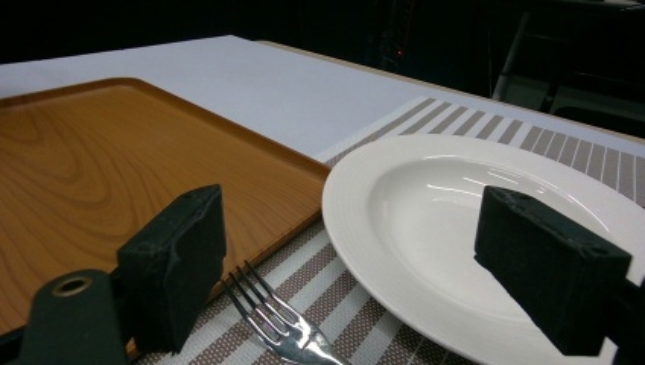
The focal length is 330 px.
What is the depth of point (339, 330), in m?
0.17
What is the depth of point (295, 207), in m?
0.25
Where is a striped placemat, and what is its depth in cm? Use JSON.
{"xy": [305, 271], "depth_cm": 20.2}
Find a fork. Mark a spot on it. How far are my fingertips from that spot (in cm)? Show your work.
Where the fingertips would meet: at (348, 201), depth ≈ 11.2 cm
Fork: at (292, 336), depth ≈ 16.6 cm
Ahead = object depth − fingertip depth = 16.6 − 11.2 = 5.4 cm
Right of the fingertips ≈ -2.3 cm
Down from the fingertips ≈ 7.1 cm
Straight-line distance = √(ahead² + right² + down²) = √(5.4² + (-2.3)² + 7.1²) = 9.2 cm
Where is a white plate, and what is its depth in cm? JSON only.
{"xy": [403, 186], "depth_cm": 25.5}
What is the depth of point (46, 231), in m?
0.21
